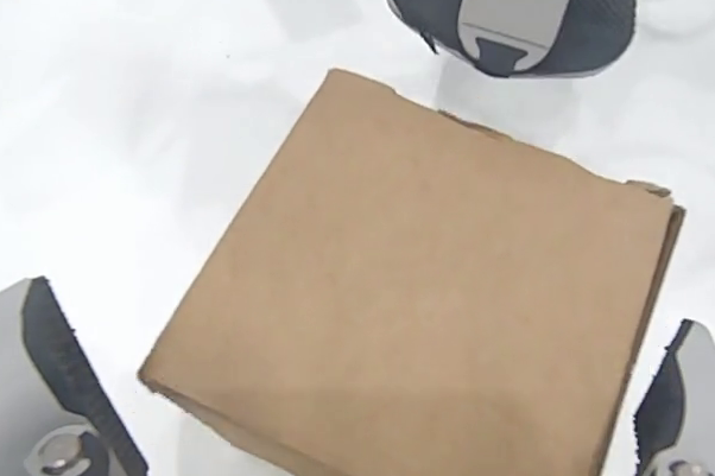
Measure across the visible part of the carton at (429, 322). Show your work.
Actual size: about 7.9 cm
Endpoints: (218, 243), (624, 395)
Size in the image = sqrt((624 - 218)^2 + (395 - 243)^2) = 434 px
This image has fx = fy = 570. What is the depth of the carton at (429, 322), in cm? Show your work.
Distance = focal length * actual size / size in the image = 570 * 7.9 / 434 = 10.4 cm
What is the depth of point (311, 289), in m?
0.103
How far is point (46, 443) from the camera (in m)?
0.076
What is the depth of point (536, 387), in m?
0.099
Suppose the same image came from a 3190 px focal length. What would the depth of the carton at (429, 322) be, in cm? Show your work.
Distance = focal length * actual size / size in the image = 3190 * 7.9 / 434 = 58.1 cm
